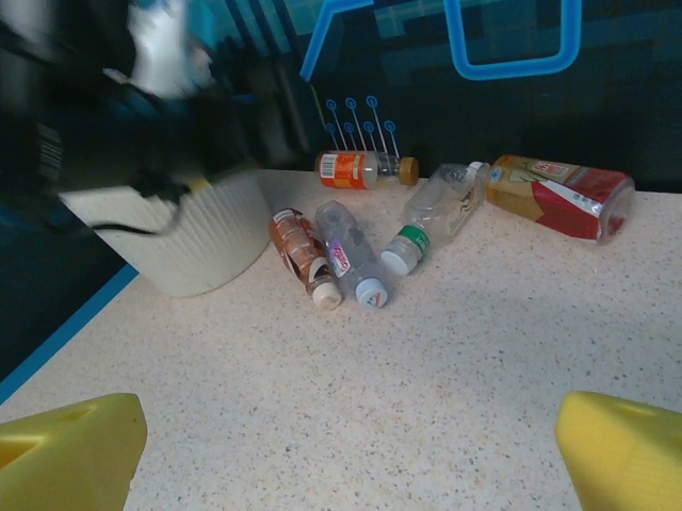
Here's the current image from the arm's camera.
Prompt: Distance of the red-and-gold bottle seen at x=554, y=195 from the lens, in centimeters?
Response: 42.8 cm

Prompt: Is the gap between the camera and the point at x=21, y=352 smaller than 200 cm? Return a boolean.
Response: true

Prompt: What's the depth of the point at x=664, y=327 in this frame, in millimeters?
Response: 355 mm

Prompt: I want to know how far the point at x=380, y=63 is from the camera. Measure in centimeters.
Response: 54.0 cm

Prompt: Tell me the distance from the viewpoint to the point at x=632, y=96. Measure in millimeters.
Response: 419 mm

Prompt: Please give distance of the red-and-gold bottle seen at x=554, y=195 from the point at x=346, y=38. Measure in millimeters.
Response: 327 mm

